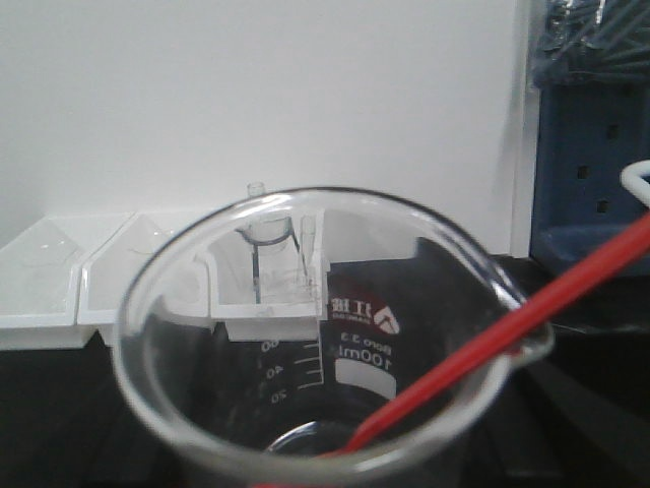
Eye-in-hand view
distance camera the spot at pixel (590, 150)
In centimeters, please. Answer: 72.3
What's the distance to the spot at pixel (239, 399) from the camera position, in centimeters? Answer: 12.2
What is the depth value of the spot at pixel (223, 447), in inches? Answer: 2.9
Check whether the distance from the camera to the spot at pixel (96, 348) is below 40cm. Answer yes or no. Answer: No.
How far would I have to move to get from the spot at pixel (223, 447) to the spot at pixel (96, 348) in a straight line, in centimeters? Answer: 68.3
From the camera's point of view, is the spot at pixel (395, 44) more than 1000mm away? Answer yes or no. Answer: No.
